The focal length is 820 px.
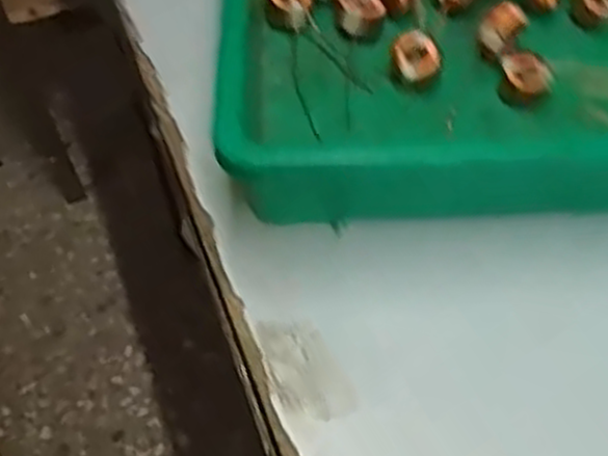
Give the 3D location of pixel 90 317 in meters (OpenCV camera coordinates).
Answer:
(-0.291, 0.122, 1.140)

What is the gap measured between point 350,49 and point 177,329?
2.679ft

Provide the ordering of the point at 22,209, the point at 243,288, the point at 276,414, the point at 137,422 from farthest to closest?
the point at 22,209 > the point at 137,422 > the point at 243,288 > the point at 276,414

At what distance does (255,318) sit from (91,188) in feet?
3.23

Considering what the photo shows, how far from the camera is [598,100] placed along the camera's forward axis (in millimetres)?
382

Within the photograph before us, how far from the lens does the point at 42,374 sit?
1.13 metres

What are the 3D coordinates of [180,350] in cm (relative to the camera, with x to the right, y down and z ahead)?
(-17.3, 17.2, 115.8)

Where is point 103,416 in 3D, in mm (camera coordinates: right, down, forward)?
(-254, 239, 1055)

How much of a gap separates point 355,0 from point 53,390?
0.83 meters

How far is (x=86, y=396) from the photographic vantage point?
107.8 centimetres

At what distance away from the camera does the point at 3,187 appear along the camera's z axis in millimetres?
1294

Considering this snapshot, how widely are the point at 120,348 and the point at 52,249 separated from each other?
7.51 inches

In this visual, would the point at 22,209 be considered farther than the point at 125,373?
Yes

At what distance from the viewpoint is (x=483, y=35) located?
1.273ft

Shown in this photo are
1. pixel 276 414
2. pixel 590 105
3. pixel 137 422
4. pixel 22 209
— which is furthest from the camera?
pixel 22 209

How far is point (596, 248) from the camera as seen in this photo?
0.34m

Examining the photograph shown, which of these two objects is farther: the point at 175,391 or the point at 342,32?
the point at 175,391

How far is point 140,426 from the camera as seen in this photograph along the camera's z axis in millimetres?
1061

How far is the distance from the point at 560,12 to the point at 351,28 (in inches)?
4.35

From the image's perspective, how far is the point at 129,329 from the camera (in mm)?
1127

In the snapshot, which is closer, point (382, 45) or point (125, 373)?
point (382, 45)

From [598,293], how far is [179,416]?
0.90 m

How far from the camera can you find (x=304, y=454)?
30.4cm
